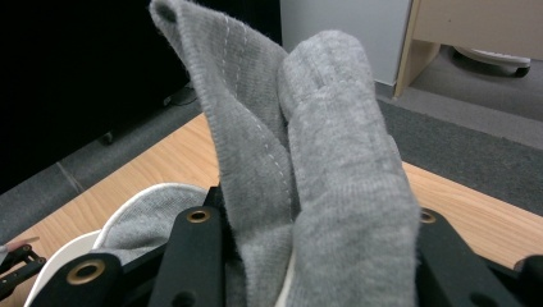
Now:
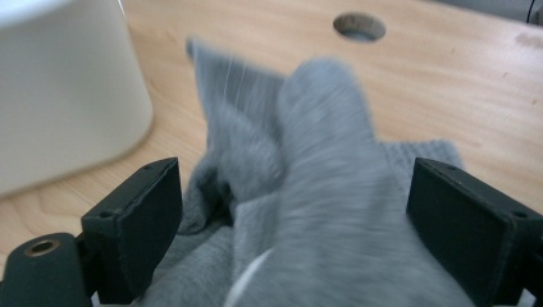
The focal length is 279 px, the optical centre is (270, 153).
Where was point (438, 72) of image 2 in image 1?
out of view
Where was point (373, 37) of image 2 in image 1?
out of view
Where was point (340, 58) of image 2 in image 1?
out of view
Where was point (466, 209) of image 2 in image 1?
on the gripper
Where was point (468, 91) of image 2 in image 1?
out of view
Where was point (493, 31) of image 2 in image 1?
out of view
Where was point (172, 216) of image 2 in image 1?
on the gripper
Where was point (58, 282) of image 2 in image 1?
on the gripper
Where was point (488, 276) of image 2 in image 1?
on the gripper
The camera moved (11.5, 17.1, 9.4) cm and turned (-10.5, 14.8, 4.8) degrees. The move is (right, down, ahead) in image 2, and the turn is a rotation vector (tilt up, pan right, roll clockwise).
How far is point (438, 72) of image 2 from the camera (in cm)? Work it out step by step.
Match in image 1: out of view, so can't triangulate
Depth ≈ 22.7 cm
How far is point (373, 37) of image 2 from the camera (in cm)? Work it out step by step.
Match in image 1: out of view, so can't triangulate
Depth ≈ 25.8 cm
